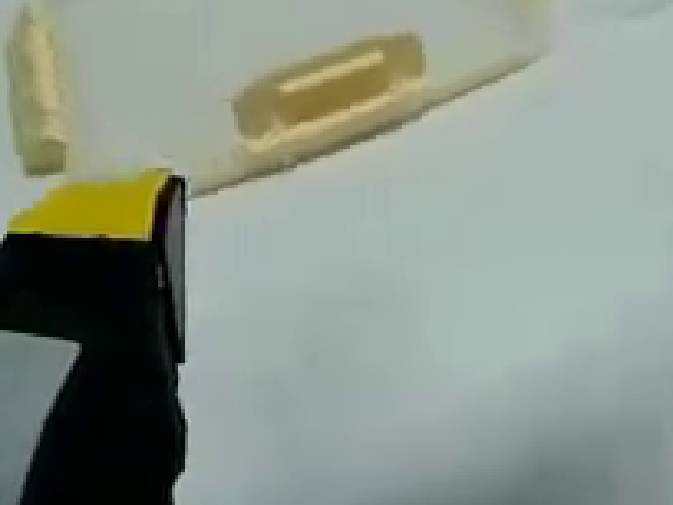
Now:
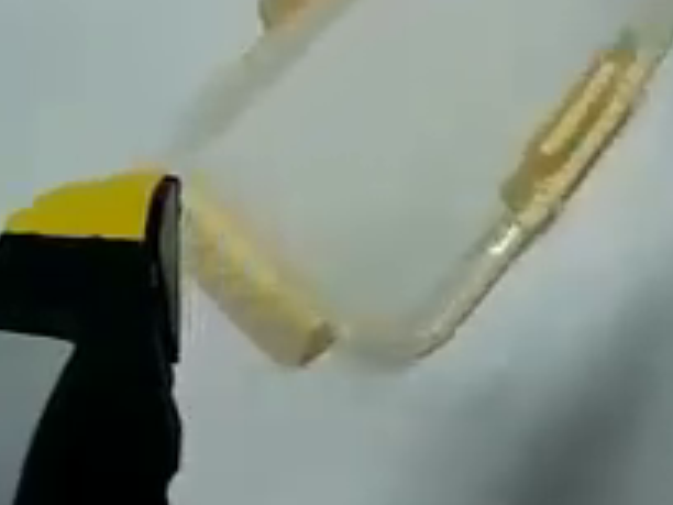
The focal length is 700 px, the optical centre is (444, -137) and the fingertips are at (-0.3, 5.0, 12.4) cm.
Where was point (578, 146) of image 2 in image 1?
[328, 113]
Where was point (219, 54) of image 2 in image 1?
out of view
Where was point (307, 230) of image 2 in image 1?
[100, 86]
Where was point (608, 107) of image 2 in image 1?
[374, 96]
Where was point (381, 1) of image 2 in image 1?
out of view
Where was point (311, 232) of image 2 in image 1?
[96, 94]
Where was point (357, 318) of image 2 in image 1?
[99, 164]
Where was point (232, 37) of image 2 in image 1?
out of view
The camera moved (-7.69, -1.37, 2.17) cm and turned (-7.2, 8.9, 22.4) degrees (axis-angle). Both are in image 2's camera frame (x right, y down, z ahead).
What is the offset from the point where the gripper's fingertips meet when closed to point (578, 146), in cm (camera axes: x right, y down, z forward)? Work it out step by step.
Same point in image 1: (328, 113)
Lens distortion: significant, but it mostly cancels in the depth
Without the rotation = (328, 113) rotated by (7.2, -8.9, -22.4) degrees = (310, 70)
Parallax in x = 310 − 578 = -268 px
Pixels from centre = 310 − 444 = -134 px
Depth = (focal length × move right − pixels from centre × move ahead) / parallax = (700 × (-7.69) − (-134) × 2.17) / (-268) = (-5383 − (-290.78)) / (-268) = -5092.22 / (-268) = 19.0 cm
Right of the camera ≈ 3.9 cm
Down from the camera ≈ 8.3 cm
From the fingertips = (right, down, depth) − fingertips = (3.9, 8.3, 19.0) − (-0.3, 5.0, 12.4) = (4.2, 3.3, 6.6) cm
Is that point where the fingertips would close? no
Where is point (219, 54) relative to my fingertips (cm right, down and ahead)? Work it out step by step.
Same point in image 1: out of view, so can't triangulate
Estimated depth ≈ 23.6 cm
Right of the camera ≈ -8.1 cm
Down from the camera ≈ 6.9 cm
From the fingertips = (right, down, depth) − fingertips = (-8.1, 6.9, 23.6) − (-0.3, 5.0, 12.4) = (-7.8, 1.9, 11.2) cm
Is that point where the fingertips would close? no
